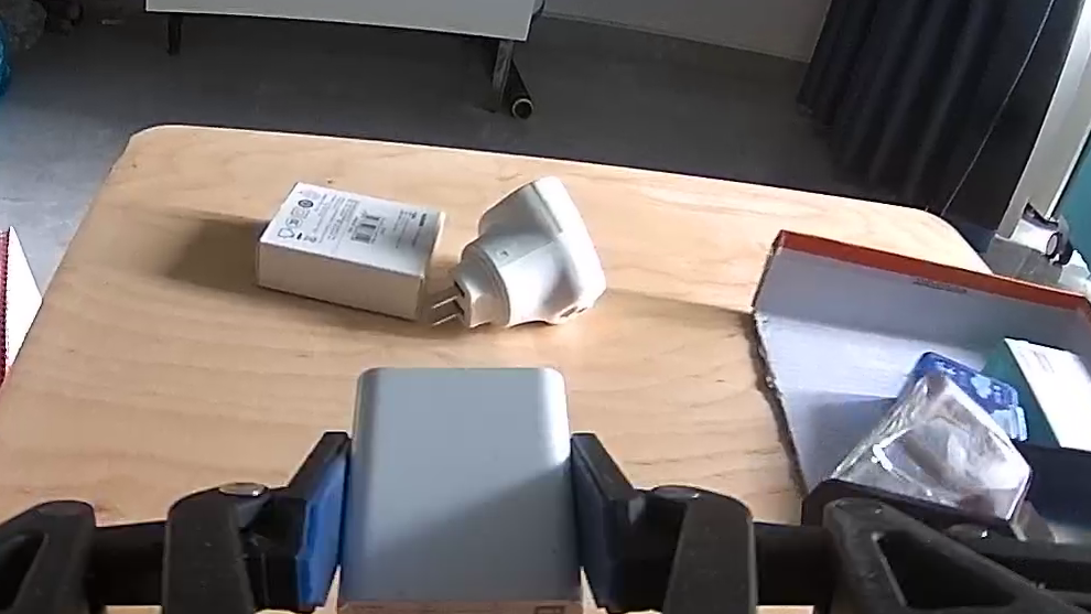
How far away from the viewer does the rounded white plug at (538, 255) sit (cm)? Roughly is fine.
About 34 centimeters from the camera.
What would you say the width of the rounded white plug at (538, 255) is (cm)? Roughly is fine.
It's about 6 centimeters across.
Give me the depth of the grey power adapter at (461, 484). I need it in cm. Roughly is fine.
Looks like 13 centimeters.
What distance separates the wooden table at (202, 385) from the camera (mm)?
Maybe 310 millimeters.
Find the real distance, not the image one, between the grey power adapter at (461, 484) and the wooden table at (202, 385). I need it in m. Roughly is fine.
It's about 0.21 meters.
